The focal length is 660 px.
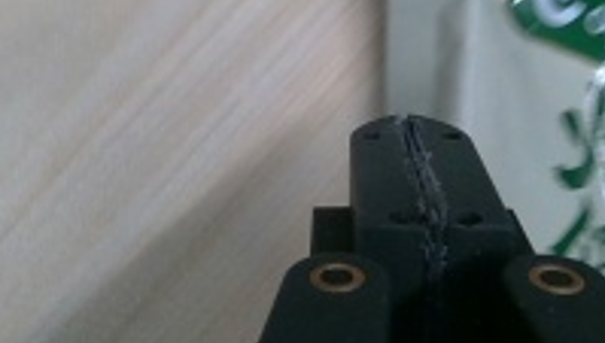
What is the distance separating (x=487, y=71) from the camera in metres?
0.117

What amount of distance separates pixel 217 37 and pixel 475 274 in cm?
8.0

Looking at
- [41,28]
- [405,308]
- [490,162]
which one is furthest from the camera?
[41,28]

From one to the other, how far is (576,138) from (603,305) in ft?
0.235

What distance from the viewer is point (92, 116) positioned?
12.8 centimetres

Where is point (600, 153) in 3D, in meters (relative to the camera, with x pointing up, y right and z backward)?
(0.004, 0.061, -0.132)

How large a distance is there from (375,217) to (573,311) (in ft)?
0.083

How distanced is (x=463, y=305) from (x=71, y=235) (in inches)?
2.95

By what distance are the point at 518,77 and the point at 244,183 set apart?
0.057m

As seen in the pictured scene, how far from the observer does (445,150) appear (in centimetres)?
9.5

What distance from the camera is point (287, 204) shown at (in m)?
0.129

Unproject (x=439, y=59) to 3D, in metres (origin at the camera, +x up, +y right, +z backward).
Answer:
(0.022, 0.027, -0.125)

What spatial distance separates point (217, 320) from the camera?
0.122 meters

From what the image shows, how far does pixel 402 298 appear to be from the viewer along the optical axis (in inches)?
3.17

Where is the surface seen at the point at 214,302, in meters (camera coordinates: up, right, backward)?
(-0.024, -0.016, -0.123)

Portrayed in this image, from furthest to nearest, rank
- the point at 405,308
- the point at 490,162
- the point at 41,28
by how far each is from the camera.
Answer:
the point at 41,28, the point at 490,162, the point at 405,308

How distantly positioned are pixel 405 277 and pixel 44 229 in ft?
0.238

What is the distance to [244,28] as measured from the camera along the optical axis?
0.138 metres

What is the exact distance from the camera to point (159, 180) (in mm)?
127

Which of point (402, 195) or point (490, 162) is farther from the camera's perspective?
point (490, 162)

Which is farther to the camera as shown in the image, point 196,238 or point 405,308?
point 196,238

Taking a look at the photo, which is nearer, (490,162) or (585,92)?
(490,162)

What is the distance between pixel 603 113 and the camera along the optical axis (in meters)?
0.133
